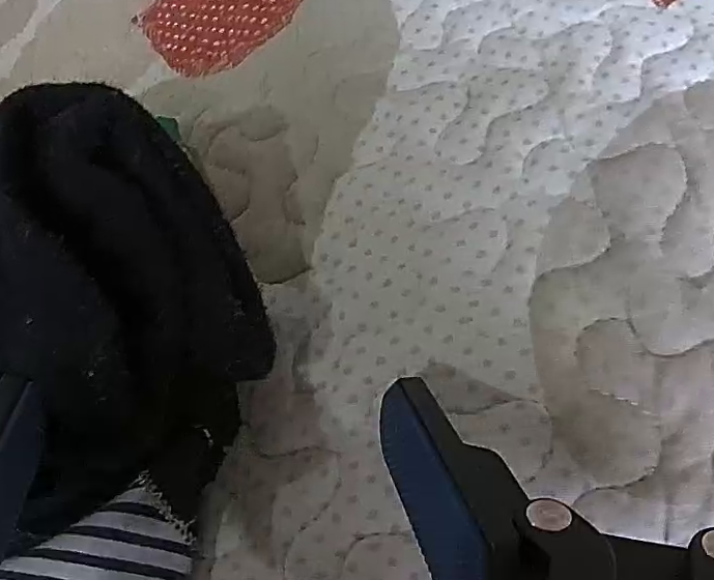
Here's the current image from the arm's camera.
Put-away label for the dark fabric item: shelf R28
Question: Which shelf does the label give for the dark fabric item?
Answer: Shelf R28

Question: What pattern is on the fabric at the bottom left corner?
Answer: Dark and white stripes

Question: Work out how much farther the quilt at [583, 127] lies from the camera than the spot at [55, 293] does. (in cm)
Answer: 3

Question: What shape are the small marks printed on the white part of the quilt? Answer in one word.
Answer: Dots

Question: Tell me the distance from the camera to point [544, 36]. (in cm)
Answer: 16

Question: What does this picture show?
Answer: A gripper's jaws are open over a quilted cover, with a bunched dark piece of fabric and some striped cloth on the left.

